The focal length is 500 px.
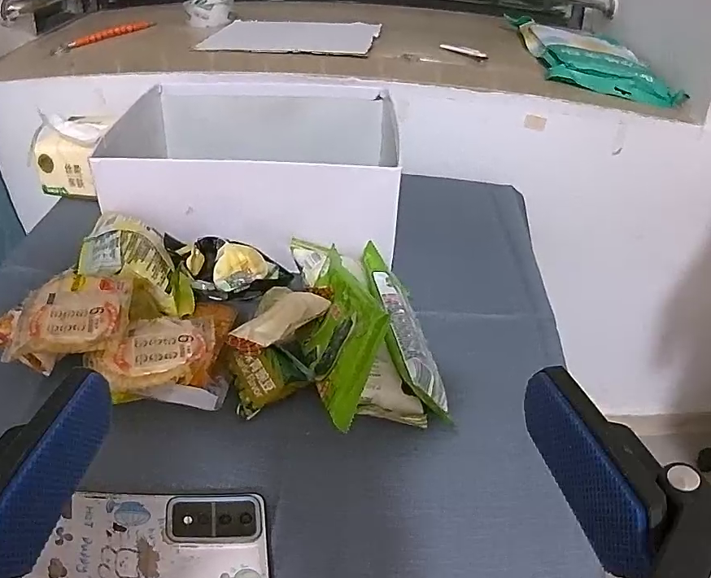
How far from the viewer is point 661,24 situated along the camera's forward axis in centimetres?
64.8

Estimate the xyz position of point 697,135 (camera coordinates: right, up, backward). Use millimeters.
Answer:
(507, 203, -583)

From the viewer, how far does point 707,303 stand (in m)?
0.786

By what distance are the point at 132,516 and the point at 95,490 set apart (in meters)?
0.041

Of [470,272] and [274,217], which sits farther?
[470,272]

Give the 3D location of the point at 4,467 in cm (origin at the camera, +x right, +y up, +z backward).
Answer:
(-6.0, -3.4, -6.8)

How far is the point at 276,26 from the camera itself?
77.4 centimetres

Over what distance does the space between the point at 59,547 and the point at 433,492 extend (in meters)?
0.249

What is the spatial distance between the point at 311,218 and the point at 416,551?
289 mm

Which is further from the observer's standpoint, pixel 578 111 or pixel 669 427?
pixel 669 427

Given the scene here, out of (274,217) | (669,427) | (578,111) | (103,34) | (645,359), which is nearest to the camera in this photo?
(274,217)

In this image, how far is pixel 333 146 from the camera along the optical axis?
60.3cm

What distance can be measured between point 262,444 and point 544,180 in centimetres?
52.6

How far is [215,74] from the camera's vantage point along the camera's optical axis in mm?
590

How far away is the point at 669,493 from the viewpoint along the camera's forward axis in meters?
0.067

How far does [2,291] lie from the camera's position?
1.398ft

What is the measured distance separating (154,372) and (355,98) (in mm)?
406

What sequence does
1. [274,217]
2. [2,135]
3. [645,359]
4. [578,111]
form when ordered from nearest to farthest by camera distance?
[274,217], [578,111], [2,135], [645,359]

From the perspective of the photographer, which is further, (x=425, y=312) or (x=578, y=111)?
(x=578, y=111)

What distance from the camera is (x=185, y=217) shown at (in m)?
0.445

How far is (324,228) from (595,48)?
61.5 centimetres

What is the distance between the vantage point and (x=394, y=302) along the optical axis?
1.205 feet

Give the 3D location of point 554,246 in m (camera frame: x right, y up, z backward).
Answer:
(0.307, 0.059, -0.729)
